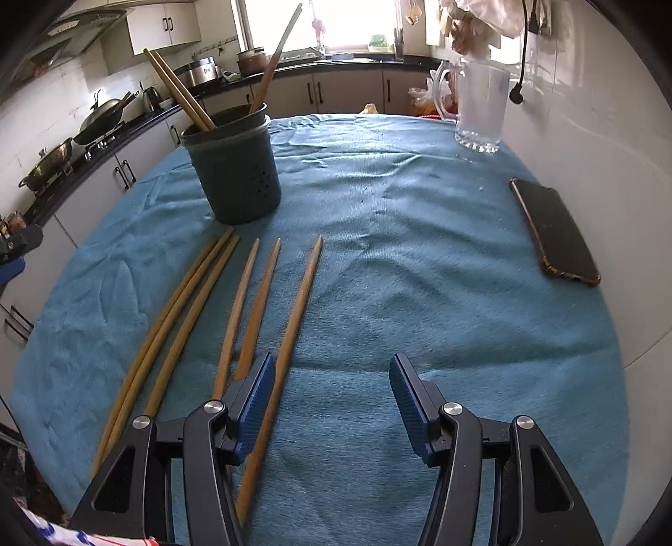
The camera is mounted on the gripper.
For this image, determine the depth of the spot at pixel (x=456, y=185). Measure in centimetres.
Its depth is about 25.0 centimetres.
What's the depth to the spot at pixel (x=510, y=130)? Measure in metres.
Close to 0.460 metres.
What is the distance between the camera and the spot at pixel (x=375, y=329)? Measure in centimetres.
The depth is 15.7 centimetres.
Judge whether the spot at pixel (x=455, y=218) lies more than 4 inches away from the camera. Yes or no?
yes
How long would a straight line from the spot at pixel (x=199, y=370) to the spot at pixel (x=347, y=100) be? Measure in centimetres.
I'd say 145.5 centimetres.
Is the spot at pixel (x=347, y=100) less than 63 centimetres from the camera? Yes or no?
no
